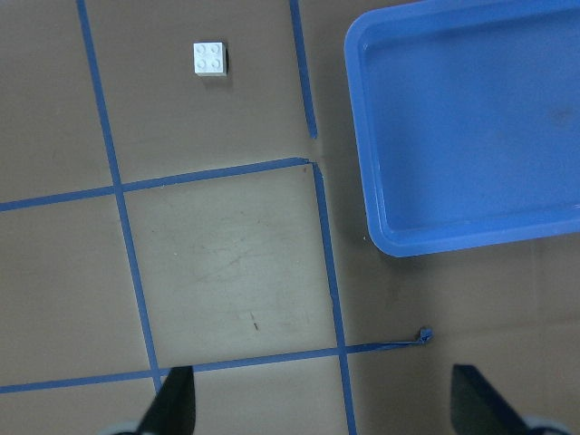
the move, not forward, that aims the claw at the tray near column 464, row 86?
181 mm to the right, then 173 mm up
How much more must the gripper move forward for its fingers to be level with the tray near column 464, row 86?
approx. 330 mm
